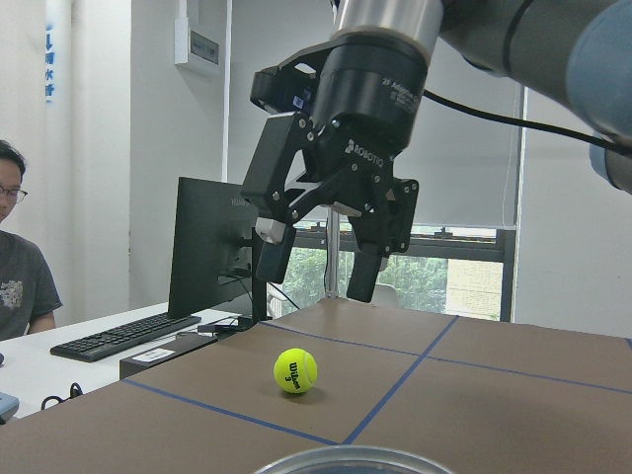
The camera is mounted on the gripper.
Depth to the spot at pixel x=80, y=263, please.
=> approx. 244.0 centimeters
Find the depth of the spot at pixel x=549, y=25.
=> approx. 28.9 centimeters
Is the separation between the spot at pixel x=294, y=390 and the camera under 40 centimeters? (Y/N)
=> N
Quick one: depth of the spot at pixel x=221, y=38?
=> approx. 286.5 centimeters
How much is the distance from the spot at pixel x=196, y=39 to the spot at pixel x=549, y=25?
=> approx. 259.6 centimeters
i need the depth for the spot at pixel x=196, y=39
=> approx. 255.2 centimeters
